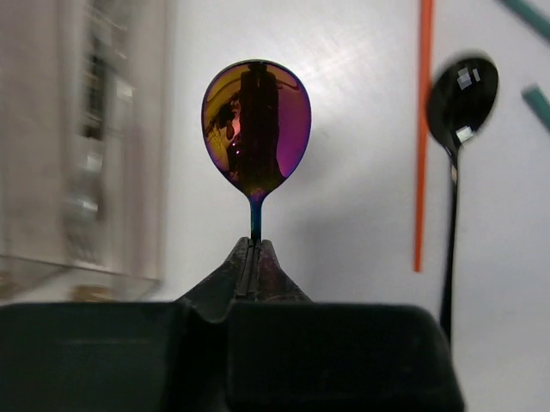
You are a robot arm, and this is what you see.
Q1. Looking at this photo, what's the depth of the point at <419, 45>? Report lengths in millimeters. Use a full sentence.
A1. The range from the camera to the point at <419, 45> is 204 millimeters.

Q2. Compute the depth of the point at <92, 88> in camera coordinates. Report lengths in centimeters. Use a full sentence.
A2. Measured from the camera, the point at <92, 88> is 23.4 centimeters away.

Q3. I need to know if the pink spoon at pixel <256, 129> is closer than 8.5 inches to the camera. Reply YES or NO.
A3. YES.

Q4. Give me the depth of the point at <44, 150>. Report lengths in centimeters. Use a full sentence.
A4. The point at <44, 150> appears at a camera distance of 25.4 centimeters.

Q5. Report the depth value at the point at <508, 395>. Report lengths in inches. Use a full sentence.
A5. In this image, the depth of the point at <508, 395> is roughly 9.4 inches.

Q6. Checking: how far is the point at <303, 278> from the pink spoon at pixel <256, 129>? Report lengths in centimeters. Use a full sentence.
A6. The direct distance between the point at <303, 278> and the pink spoon at pixel <256, 129> works out to 15.2 centimeters.

